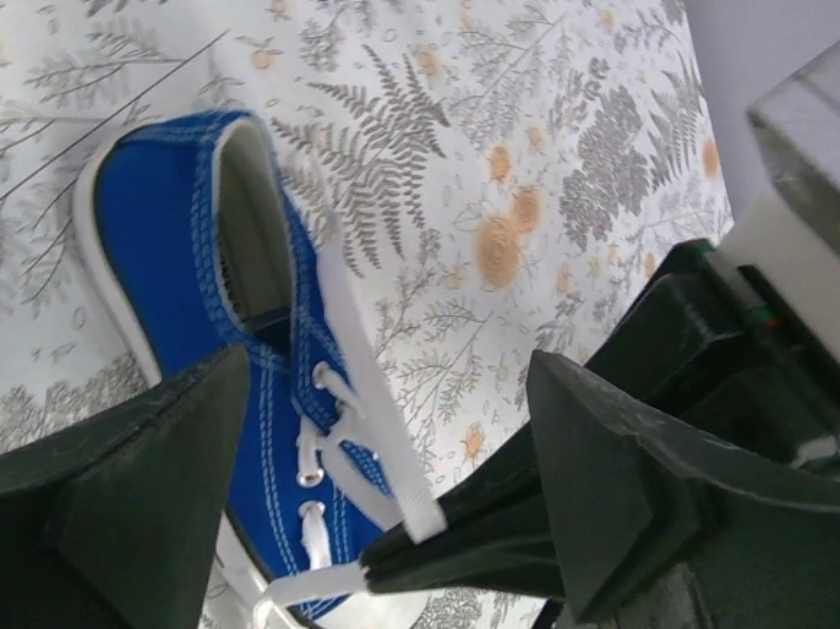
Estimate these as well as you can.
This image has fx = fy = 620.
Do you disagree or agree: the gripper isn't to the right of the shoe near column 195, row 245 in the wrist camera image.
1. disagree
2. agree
1
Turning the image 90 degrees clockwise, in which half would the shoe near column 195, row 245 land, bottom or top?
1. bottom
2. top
2
